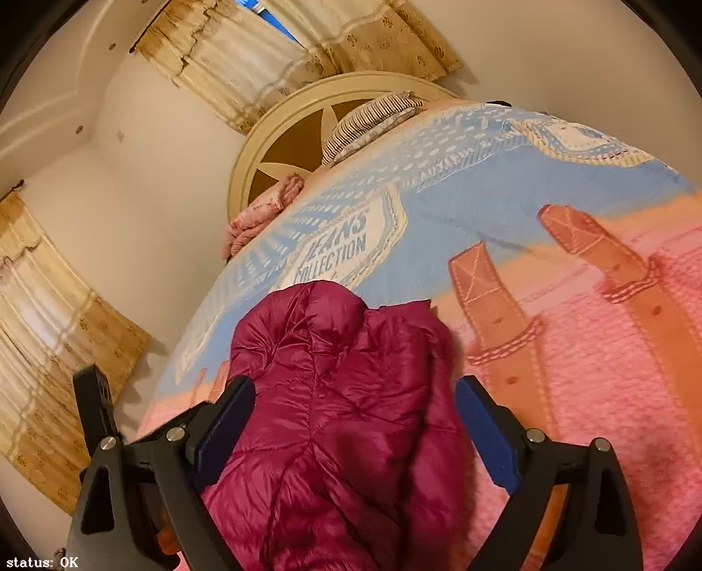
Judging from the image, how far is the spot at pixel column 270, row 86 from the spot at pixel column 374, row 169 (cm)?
116.7 cm

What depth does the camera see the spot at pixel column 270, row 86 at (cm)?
120.0 cm

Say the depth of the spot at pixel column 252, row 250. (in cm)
112.9 cm

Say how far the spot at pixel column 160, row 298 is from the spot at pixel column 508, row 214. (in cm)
224.0 cm

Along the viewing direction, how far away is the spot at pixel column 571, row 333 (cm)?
14.5 cm

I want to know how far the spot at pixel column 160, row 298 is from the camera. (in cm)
174.3 cm

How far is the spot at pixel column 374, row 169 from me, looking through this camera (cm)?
73.9 cm

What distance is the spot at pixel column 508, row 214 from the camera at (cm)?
26.6 cm

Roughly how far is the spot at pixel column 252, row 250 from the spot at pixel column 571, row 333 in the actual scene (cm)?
118.0 cm

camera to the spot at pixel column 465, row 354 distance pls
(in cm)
19.8 cm

